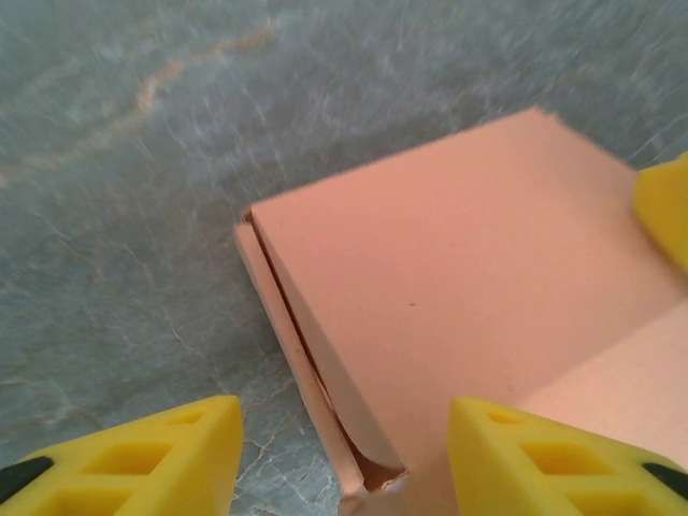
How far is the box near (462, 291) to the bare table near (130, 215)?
5.6 in.
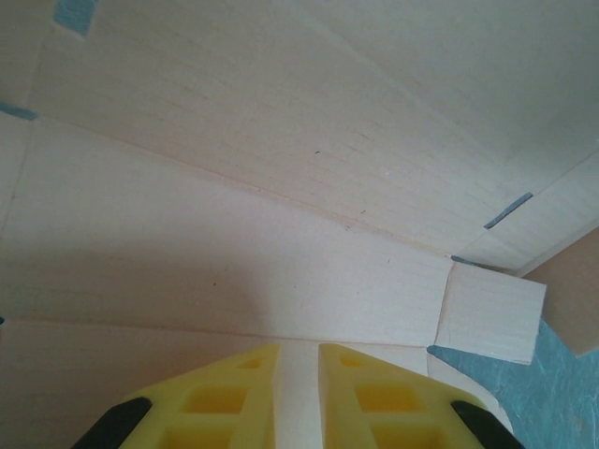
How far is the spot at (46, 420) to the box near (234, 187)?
2.5 in.
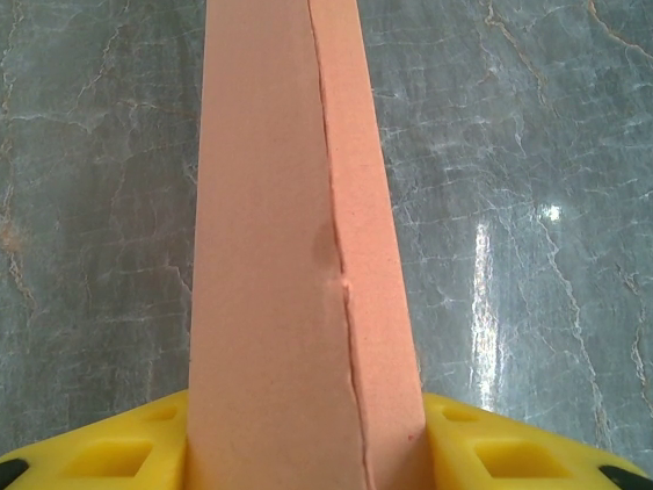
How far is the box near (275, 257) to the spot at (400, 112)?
7.3 in.
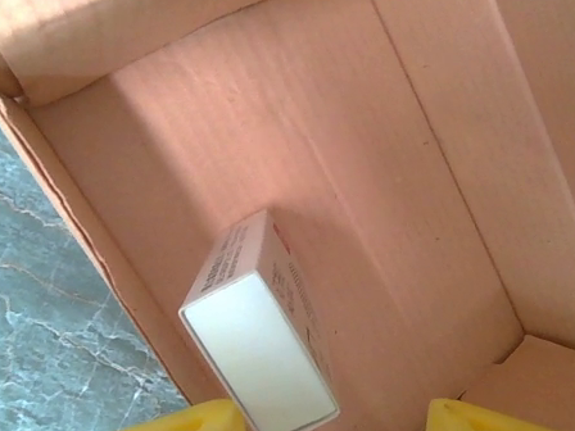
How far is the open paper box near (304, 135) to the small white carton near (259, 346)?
3.1 in.
